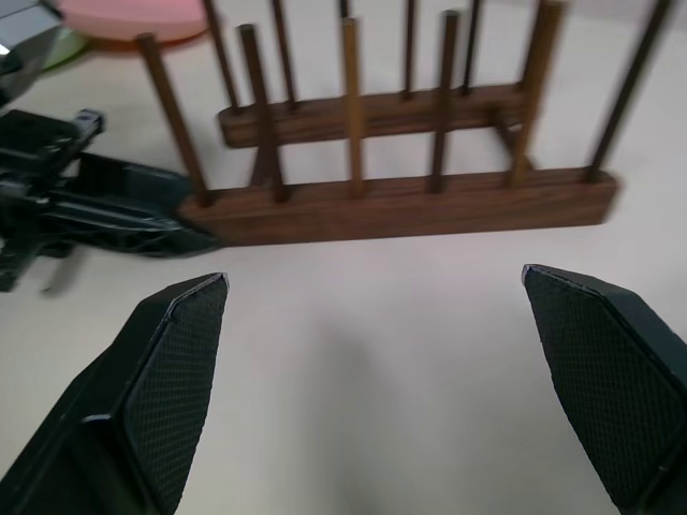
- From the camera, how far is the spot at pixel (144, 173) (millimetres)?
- about 215 mm
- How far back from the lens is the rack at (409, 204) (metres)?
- about 0.199 m
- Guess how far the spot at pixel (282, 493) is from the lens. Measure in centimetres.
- about 13.1 cm
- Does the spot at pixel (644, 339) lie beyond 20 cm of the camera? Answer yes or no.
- no
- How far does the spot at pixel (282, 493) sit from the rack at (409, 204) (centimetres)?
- about 12.9 cm
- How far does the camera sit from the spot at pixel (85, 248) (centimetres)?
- about 22.0 cm
